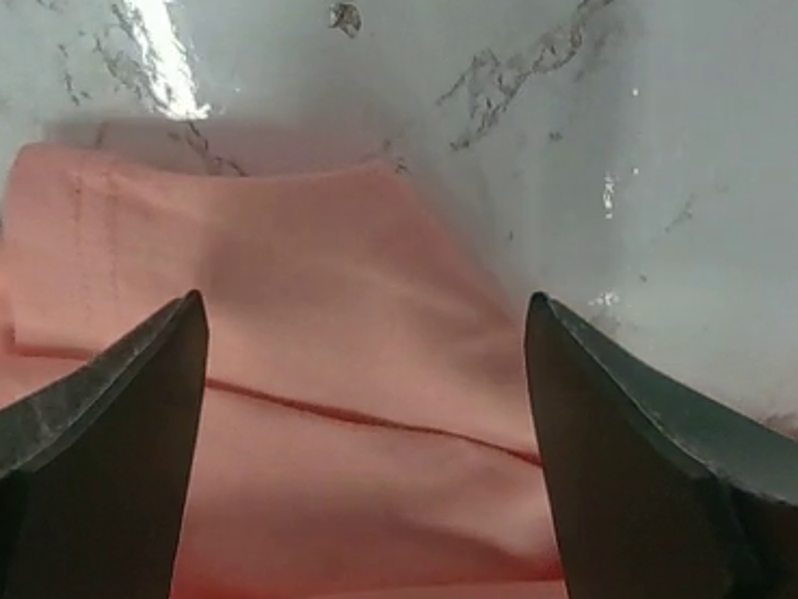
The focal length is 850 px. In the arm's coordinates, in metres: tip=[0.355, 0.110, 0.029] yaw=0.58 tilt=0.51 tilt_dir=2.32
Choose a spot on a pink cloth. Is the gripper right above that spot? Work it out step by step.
Pink cloth: pixel (370, 574)
Spot straight below the gripper: (366, 311)
Error right in the picture ≈ 0.000 m
Error up in the picture ≈ -0.064 m
Picture right, in the arm's axes = (cos(yaw), sin(yaw)) = (cos(0.58), sin(0.58)) = (0.836, 0.548)
Picture up, in the arm's axes = (-sin(yaw), cos(yaw)) = (-0.548, 0.836)
Move = error right · picture right + error up · picture up = 0.000 · (0.836, 0.548) + (-0.064) · (-0.548, 0.836) = (0.035, -0.054) m
Goal = tip + move = (0.355, 0.110) + (0.035, -0.054) = (0.390, 0.056) m
Length of the move = √(0.035² + (-0.054)²) = 0.064 m
Lined up (within 0.02 m)? 0.064 ≥ 0.02, so no
